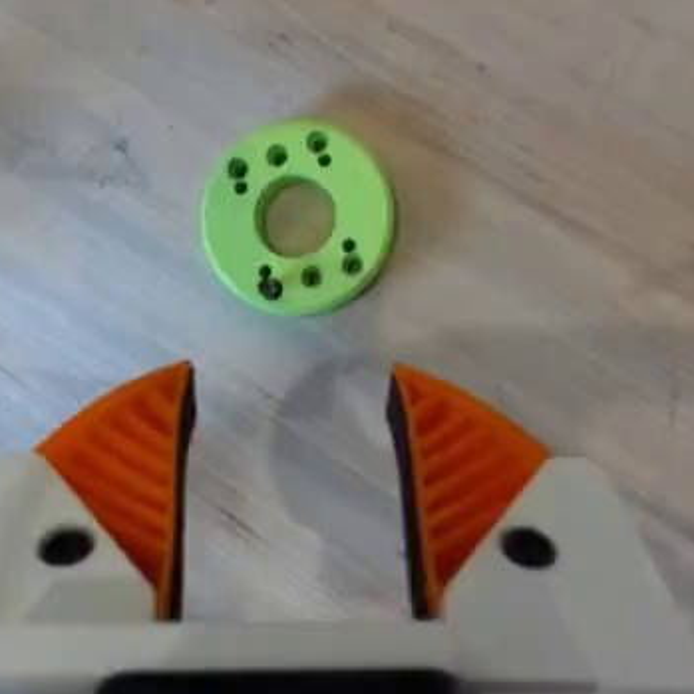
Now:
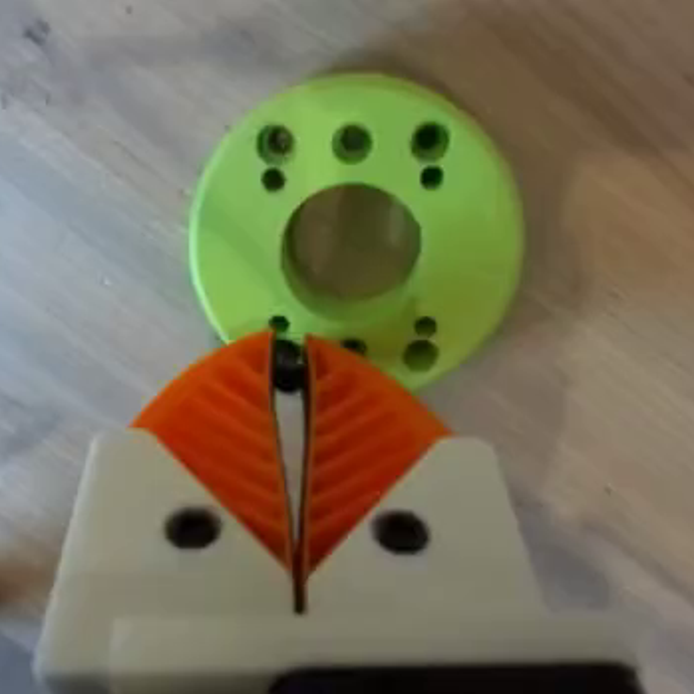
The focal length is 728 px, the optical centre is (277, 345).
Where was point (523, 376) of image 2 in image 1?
[424, 310]
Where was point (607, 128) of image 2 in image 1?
[438, 153]
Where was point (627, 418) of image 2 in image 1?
[496, 330]
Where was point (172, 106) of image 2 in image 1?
[194, 174]
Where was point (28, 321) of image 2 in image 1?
[111, 316]
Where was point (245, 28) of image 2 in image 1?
[232, 128]
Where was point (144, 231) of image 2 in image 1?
[181, 249]
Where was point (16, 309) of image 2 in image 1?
[104, 309]
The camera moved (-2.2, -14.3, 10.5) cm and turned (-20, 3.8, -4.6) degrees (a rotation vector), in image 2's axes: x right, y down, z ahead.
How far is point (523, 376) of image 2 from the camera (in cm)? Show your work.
Same point in image 1: (424, 310)
Lens distortion: small
Corrected for the turn = (424, 310) rotated by (20, -3.8, 4.6) degrees = (397, 53)
Parallax in y = 53 - 376 = -323 px
Pixels from centre = 53 - 345 = -292 px
Depth = (focal length * move down - pixels from centre * move ahead) / parallax = (728 * (-14.3) - (-292) * 10.5) / (-323) = (-10410.4 - (-3066)) / (-323) = -7344.4 / (-323) = 22.7 cm
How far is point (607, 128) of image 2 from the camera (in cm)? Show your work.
Same point in image 1: (438, 153)
Lens distortion: small
Corrected for the turn = (438, 153) rotated by (20, -3.8, 4.6) degrees = (439, -140)
Parallax in y = -140 - 128 = -268 px
Pixels from centre = -140 - 345 = -485 px
Depth = (focal length * move down - pixels from centre * move ahead) / parallax = (728 * (-14.3) - (-485) * 10.5) / (-268) = (-10410.4 - (-5092.5)) / (-268) = -5317.9 / (-268) = 19.8 cm
